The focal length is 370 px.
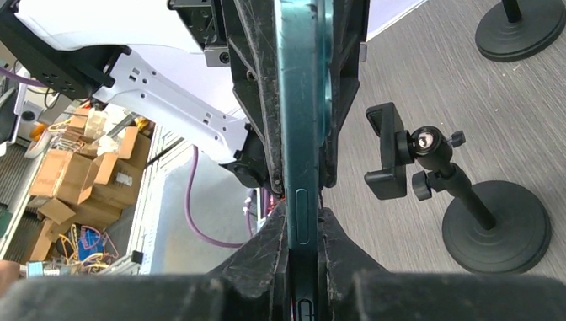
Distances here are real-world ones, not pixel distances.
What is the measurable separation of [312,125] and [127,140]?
322.5 centimetres

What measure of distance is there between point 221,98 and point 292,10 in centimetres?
85.4

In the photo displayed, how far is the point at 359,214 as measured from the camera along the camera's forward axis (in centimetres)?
53.0

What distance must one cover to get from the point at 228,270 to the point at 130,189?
3.279 m

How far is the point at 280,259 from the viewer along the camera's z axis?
87 millimetres

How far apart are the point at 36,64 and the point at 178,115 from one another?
15.5 cm

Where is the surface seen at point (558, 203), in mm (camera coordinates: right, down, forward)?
(294, 46, 360)

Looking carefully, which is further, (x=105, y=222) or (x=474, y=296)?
(x=105, y=222)

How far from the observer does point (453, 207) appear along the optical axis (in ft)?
1.395

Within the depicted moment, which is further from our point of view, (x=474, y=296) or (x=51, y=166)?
(x=51, y=166)

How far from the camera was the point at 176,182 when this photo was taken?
0.968 meters

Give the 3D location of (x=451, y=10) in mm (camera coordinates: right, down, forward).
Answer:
(283, -253, 593)

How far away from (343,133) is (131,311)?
0.613 m

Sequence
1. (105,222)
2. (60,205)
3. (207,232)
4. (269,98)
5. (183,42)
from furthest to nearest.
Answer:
(105,222) → (60,205) → (207,232) → (183,42) → (269,98)

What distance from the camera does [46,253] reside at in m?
3.070

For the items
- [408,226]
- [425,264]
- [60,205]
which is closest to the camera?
[425,264]

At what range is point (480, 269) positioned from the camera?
373mm

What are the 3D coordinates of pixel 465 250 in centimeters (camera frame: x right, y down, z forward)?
(20.6, 10.2, 39.2)

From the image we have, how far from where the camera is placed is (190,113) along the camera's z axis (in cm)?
50.1

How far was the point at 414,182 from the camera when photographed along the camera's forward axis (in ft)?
1.042

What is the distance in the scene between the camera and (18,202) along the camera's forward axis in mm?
3186

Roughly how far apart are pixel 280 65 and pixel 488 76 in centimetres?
51.7

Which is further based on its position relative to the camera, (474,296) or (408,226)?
(408,226)
